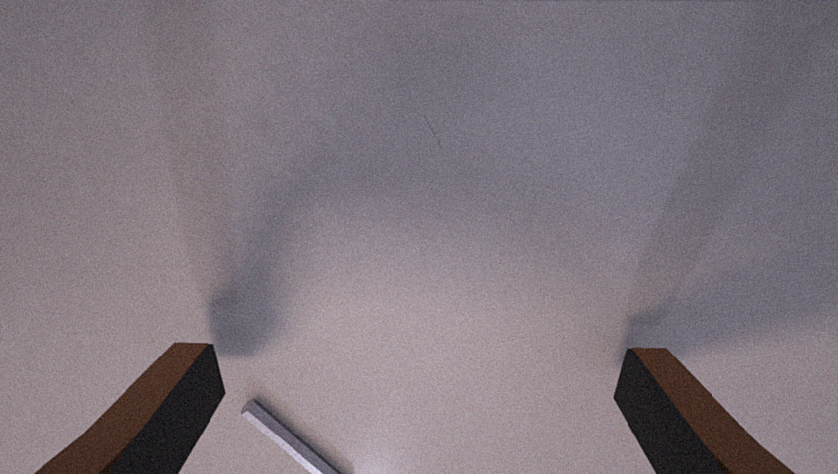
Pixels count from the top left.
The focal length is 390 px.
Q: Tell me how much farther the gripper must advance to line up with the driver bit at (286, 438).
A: 0.7 centimetres.
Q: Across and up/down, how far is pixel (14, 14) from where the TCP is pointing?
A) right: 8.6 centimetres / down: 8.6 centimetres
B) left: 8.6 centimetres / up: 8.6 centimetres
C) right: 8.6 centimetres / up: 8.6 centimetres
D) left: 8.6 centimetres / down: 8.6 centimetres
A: B
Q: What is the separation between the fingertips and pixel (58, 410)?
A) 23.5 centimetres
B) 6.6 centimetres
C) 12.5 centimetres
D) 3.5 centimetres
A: C
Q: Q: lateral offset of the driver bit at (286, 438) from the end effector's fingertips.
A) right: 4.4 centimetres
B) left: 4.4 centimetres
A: B
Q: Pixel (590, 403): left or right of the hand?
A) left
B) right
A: B
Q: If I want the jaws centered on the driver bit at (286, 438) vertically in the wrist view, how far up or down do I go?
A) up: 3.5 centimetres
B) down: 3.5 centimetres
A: B
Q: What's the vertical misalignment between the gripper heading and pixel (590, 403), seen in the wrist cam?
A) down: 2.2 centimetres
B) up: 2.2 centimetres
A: A
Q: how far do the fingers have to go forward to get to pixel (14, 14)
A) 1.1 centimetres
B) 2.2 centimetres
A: A
